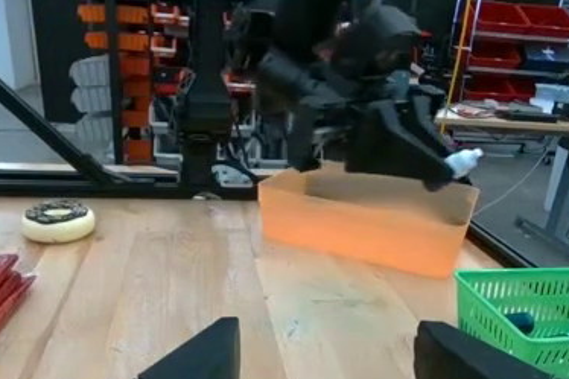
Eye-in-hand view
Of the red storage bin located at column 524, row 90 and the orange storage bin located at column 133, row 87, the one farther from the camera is the red storage bin.
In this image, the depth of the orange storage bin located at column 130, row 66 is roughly 2540 mm.
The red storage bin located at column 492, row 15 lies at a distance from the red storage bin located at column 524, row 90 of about 595 mm.
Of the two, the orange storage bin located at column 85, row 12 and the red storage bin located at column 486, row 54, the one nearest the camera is the orange storage bin.
